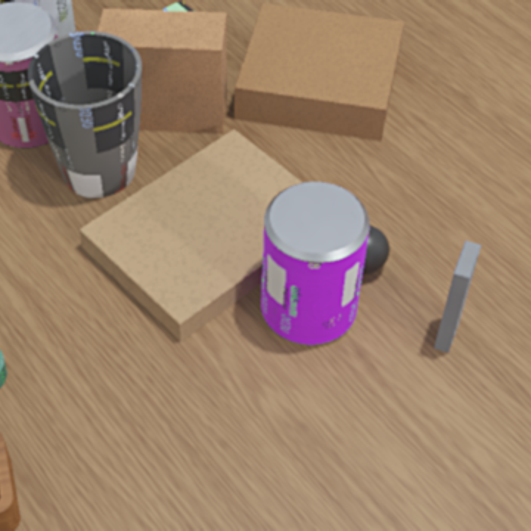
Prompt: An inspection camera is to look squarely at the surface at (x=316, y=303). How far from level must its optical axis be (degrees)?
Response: 0

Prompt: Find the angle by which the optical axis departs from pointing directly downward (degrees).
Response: 38

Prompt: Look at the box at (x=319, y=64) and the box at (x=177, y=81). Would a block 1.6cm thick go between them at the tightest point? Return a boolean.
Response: False

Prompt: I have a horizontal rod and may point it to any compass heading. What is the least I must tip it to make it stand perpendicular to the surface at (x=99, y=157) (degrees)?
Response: 7

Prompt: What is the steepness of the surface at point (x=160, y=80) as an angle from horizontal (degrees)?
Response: 90

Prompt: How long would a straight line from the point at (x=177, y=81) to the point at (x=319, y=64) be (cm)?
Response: 13.3

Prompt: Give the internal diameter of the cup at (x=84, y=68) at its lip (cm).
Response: 8.3

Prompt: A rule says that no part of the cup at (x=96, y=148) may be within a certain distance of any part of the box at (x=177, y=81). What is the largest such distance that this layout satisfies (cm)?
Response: 0.8

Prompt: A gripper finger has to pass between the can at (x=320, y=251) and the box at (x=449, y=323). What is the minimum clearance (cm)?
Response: 6.3

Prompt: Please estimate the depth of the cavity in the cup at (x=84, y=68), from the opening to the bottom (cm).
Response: 11.3

